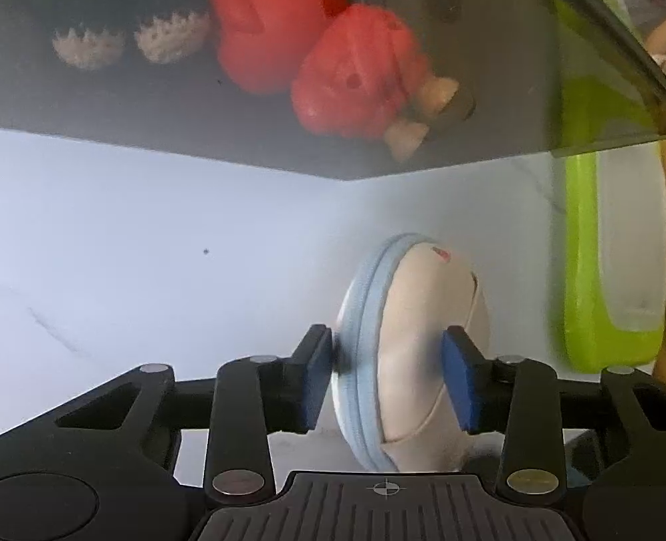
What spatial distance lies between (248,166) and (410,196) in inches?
3.45

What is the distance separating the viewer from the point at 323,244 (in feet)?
0.677

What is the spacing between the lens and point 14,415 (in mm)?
131

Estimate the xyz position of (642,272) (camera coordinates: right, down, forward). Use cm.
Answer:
(29.5, 0.7, 41.7)

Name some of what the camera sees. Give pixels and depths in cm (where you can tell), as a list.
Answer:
- white marble table (49, 277): 14.0 cm
- smoky clear box (182, 136)
- round beige pouch (418, 330)
- lime-green tray (584, 243): 32.4 cm

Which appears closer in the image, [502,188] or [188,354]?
[188,354]

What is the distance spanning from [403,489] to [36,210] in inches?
5.31

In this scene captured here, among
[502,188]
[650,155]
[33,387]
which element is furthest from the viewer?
[650,155]

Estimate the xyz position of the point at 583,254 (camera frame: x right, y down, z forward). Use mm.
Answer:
(176, -9, 323)

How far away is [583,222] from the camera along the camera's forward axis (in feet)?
1.073

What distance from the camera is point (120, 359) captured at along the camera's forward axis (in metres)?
0.154

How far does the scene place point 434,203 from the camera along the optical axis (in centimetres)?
25.0

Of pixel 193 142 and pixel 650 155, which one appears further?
pixel 650 155

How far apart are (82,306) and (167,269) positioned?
33mm

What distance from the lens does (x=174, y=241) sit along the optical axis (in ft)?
0.549

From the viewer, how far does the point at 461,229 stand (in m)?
0.262

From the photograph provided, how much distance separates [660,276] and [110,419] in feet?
1.725

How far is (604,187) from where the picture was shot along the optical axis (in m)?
0.374
